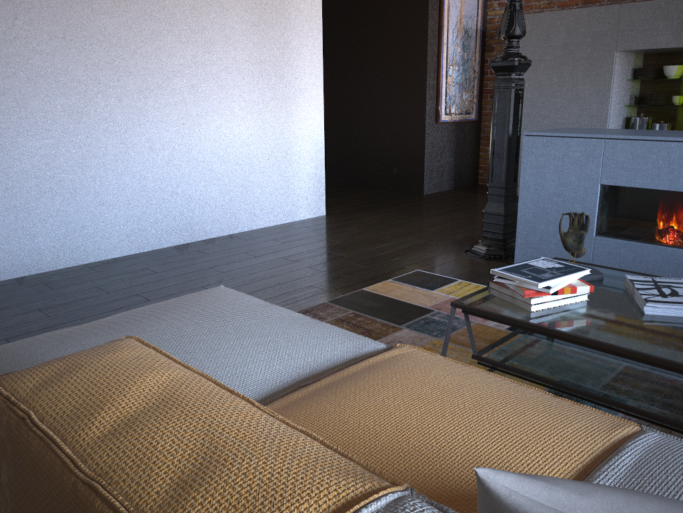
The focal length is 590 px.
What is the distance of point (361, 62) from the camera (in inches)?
266

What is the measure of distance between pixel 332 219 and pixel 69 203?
87.7 inches

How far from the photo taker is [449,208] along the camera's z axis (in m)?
5.75

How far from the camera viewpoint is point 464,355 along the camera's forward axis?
247 cm

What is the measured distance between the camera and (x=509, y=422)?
47.8 inches

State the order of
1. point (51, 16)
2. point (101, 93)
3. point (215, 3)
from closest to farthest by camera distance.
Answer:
point (51, 16)
point (101, 93)
point (215, 3)

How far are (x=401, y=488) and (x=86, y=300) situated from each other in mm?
2948

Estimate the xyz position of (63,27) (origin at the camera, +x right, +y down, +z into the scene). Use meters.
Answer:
(-1.68, -1.41, 3.59)

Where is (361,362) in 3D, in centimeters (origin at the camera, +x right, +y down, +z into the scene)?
(5, 27, 157)

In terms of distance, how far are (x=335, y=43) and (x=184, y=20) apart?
124 inches

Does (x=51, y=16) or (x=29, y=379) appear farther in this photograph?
(x=51, y=16)

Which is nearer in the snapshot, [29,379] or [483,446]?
[29,379]

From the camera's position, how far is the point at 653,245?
10.4 ft

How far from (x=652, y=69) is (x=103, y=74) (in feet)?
15.5

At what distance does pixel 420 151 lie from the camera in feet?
21.1

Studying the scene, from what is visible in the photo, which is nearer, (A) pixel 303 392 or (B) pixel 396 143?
(A) pixel 303 392

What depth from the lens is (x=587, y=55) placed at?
5407 millimetres

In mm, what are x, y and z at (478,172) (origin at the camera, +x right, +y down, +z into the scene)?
(1677, -1079, 7238)

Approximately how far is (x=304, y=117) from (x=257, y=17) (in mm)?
893

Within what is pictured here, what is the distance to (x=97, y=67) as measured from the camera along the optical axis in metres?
3.77

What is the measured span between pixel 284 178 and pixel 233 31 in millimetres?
1227

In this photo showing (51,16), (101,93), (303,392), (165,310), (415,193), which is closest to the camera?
(303,392)

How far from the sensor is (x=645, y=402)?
1.71m
